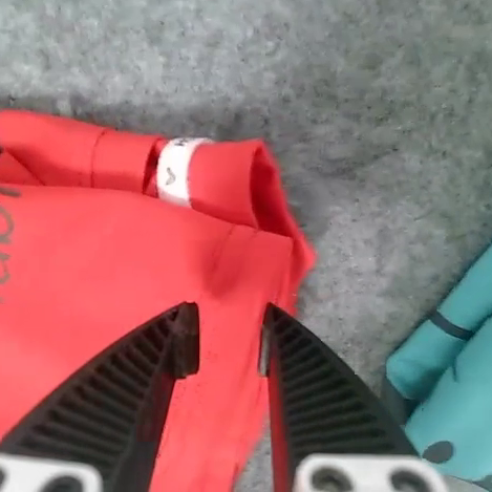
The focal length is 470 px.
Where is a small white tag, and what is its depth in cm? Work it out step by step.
Location: (173, 169)
Opposite edges: (167, 200), (189, 138)
Size in pixels = sqrt((189 - 167)**2 + (200 - 138)**2) = 66 px
Real size ~ 2.1 cm
Depth = focal length * real size / size in pixels = 470 * 2.1 / 66 = 15.0 cm
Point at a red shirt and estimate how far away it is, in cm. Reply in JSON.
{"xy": [63, 281], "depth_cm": 15.6}
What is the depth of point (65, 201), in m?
0.149
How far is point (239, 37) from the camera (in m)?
0.150
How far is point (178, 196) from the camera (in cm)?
15.0
